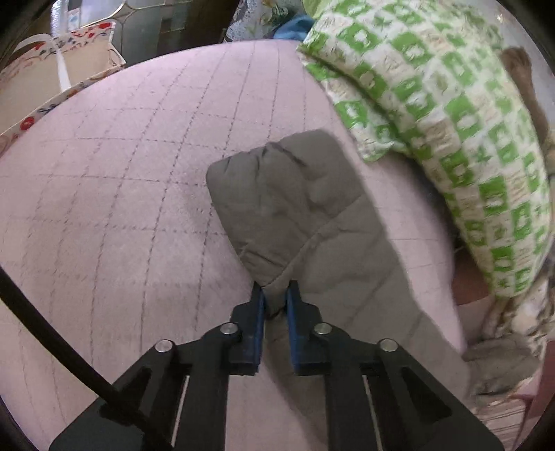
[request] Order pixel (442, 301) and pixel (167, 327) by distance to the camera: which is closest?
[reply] pixel (167, 327)
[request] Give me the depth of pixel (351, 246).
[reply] 15.7 cm
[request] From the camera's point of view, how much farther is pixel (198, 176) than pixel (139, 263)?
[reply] 3.2 cm
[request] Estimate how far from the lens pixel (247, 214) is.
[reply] 13.1 cm
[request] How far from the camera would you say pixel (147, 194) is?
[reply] 12.5 cm
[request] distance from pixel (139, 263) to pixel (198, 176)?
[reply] 7.3 cm
